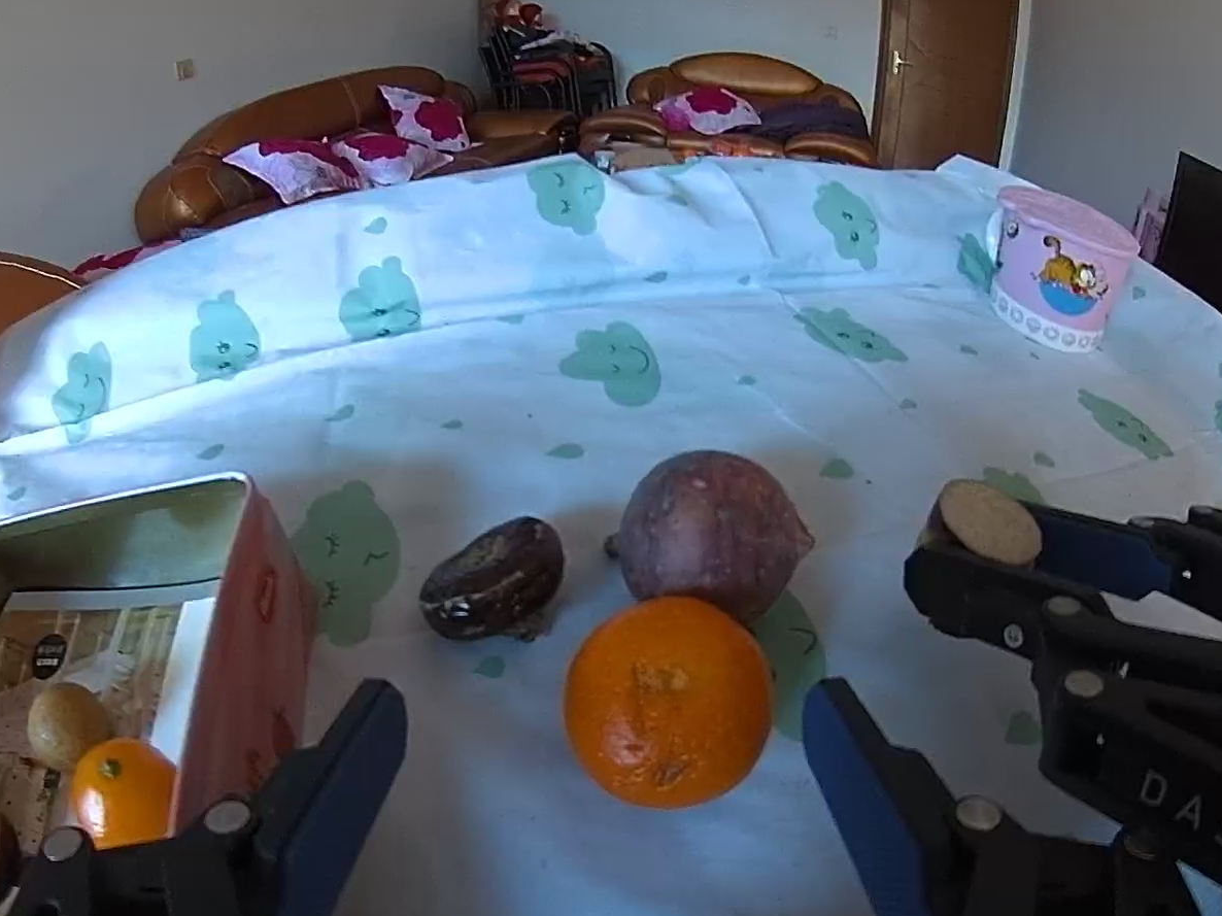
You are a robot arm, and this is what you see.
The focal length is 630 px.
1. Which is closer to where the photo was taken from, the pink tin or the dark date-like fruit located at (491, 576)? Answer in a sentence.
The pink tin is the nearer one.
2. Who's closer to the camera, the purple passion fruit located at (710, 534) or the orange? Answer in a sentence.
That's the orange.
3. Judging by the image, how wide do you think the dark date-like fruit located at (491, 576) is (cm)? Answer in a sentence.
It measures about 3.8 cm.
